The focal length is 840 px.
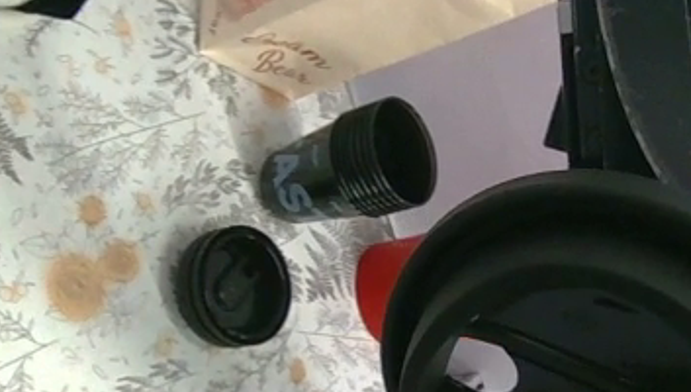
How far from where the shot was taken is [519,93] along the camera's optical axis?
850mm

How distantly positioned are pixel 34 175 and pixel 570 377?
0.496 m

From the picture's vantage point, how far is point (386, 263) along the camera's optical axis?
0.803m

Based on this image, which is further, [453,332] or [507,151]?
[507,151]

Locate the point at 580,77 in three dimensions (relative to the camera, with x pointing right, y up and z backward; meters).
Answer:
(0.063, 0.032, -0.223)

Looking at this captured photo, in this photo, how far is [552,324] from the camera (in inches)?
5.61

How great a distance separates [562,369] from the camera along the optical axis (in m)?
0.143

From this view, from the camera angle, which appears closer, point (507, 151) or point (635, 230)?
point (635, 230)

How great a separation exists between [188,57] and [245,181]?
0.348 feet

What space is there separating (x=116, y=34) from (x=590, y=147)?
505mm

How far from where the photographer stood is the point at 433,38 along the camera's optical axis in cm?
69.7

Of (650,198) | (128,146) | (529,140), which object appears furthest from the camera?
(529,140)

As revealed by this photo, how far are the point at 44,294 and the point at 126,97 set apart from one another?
0.544 feet

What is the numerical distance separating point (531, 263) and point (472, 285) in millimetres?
11

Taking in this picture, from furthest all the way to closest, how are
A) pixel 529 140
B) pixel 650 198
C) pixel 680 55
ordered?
pixel 529 140
pixel 680 55
pixel 650 198

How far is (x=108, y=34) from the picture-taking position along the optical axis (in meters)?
0.655

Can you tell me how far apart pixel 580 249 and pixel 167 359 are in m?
0.521

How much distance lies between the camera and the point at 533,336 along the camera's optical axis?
145 millimetres

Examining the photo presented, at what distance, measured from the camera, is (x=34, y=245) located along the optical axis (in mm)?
564

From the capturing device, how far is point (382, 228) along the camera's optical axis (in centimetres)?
87.1

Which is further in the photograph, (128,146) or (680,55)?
(128,146)

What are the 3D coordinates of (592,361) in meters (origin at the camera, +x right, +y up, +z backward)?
(0.044, -0.029, -0.143)

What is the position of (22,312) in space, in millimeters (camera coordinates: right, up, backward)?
(-196, -73, -545)
